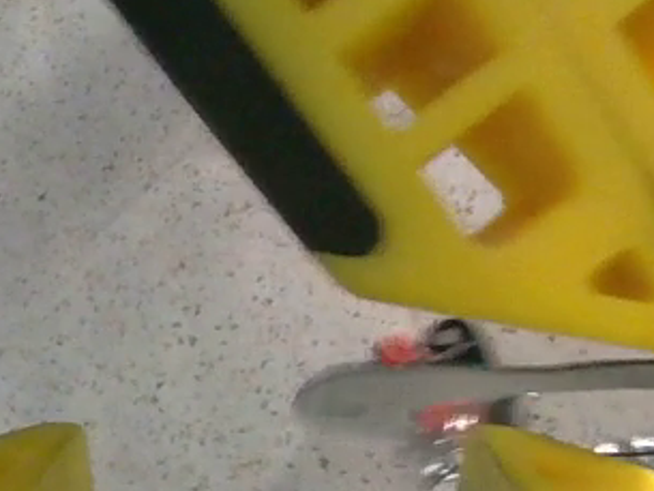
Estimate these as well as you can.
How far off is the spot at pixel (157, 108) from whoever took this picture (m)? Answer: 0.370 meters
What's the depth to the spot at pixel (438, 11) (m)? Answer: 0.064 meters
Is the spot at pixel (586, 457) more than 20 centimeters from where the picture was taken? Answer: no
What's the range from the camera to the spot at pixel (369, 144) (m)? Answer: 0.061 meters
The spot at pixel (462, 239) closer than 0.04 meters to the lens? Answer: no
